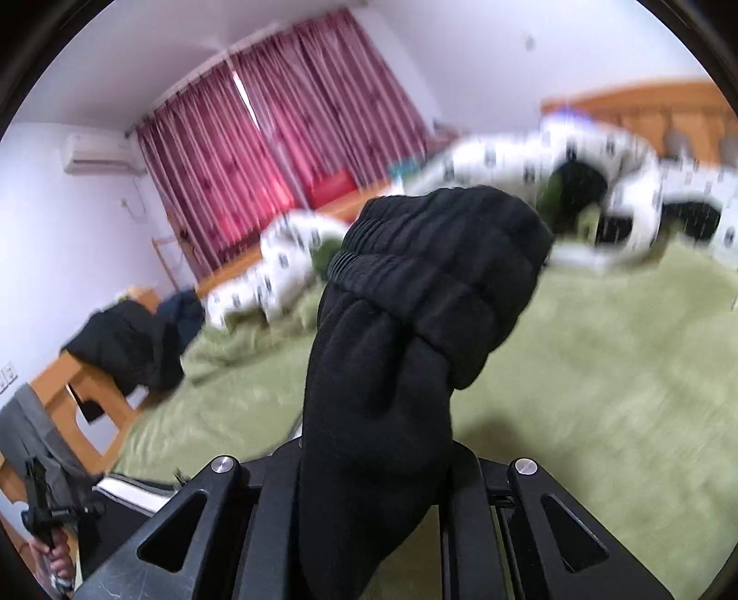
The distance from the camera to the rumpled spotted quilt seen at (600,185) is 38.4 cm.
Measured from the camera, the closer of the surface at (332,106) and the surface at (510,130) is the surface at (510,130).
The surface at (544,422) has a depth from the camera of 25.4 cm.
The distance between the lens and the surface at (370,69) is 176.9 cm.
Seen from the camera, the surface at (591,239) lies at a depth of 41.8 cm.
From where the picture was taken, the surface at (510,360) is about 36.3 cm away.
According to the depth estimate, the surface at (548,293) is 44.5 cm from the camera.
